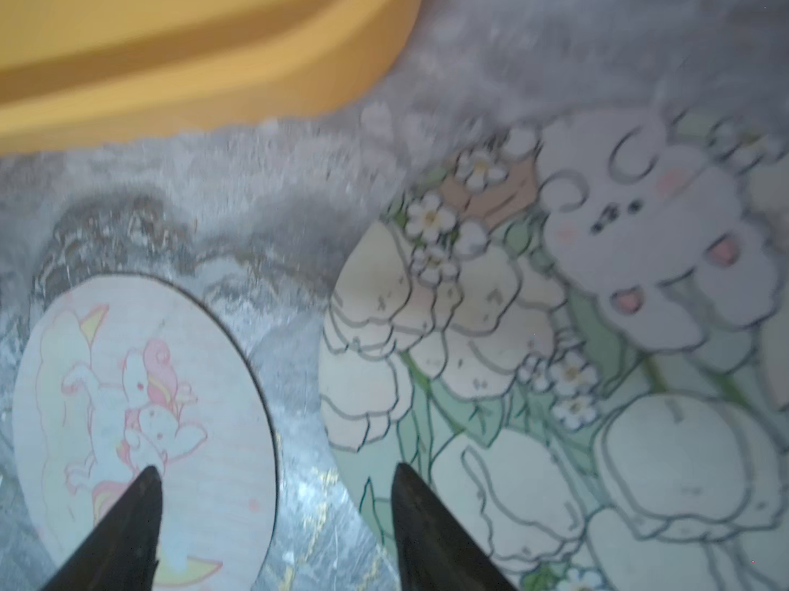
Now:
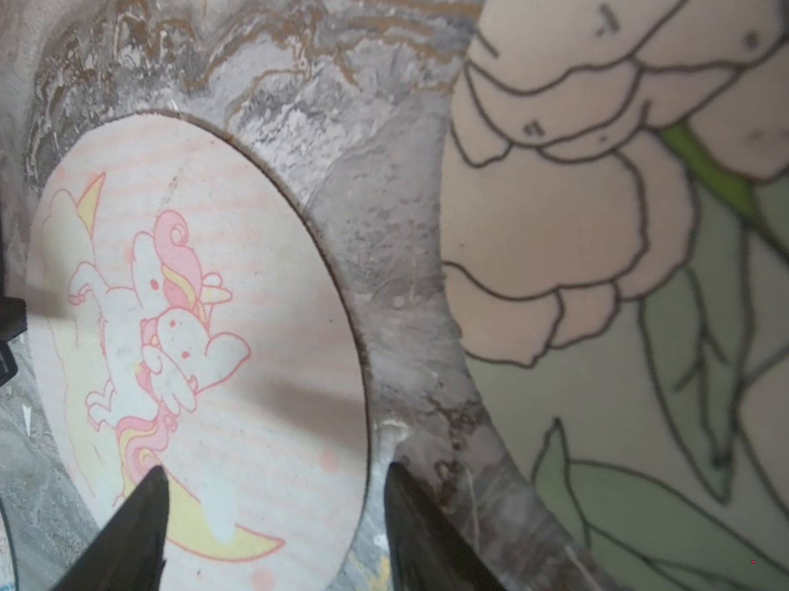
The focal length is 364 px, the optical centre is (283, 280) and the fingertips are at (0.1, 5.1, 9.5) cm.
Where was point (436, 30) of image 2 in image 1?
[317, 283]
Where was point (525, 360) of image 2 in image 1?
[355, 448]
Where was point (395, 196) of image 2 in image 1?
[297, 357]
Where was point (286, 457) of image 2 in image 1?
[226, 505]
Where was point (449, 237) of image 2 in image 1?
[322, 383]
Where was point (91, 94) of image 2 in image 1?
[104, 251]
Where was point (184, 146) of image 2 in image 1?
[172, 303]
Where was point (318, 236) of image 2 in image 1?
[255, 371]
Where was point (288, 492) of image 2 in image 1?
[226, 529]
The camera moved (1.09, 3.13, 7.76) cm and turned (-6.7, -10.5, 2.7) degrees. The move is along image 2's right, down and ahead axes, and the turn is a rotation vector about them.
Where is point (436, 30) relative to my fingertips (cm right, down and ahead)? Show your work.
In image 1: (317, 283)
Lens distortion: small
With the camera's turn undone = (317, 283) rotated by (6.7, 10.5, -2.7) degrees = (386, 236)
Shift in y = 236 − 30 = 206 px
Pixels from centre = 236 − 280 = -44 px
Depth = (focal length × move down − pixels from centre × move ahead) / shift = (364 × 3.13 − (-44) × 7.76) / 206 = (1139.32 − (-341.44)) / 206 = 1480.76 / 206 = 7.2 cm
Right of the camera ≈ 3.0 cm
Down from the camera ≈ -4.6 cm
Offset = (right, down, depth) − fingertips = (3.0, -4.6, 7.2) − (0.1, 5.1, 9.5) = (2.9, -9.7, -2.3) cm
Between the fingers? no
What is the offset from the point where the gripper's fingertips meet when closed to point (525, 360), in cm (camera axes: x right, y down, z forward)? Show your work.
In image 1: (355, 448)
Lens distortion: small
With the camera's turn undone = (355, 448) rotated by (6.7, 10.5, -2.7) degrees = (430, 401)
Shift in x = 430 − 525 = -95 px
Pixels from centre = 430 − 283 = 147 px
Depth = (focal length × move right − pixels from centre × move ahead) / shift = (364 × 1.09 − 147 × 7.76) / (-95) = (396.76 − 1140.72) / (-95) = -743.96 / (-95) = 7.8 cm
Right of the camera = (x − centre x) × depth / focal length = (525 − 283) × 7.8 / 364 = 5.2 cm
Down from the camera = (y − centre y) × depth / focal length = (360 − 280) × 7.8 / 364 = 1.7 cm
Offset = (right, down, depth) − fingertips = (5.2, 1.7, 7.8) − (0.1, 5.1, 9.5) = (5.1, -3.4, -1.7) cm
Between the fingers? no
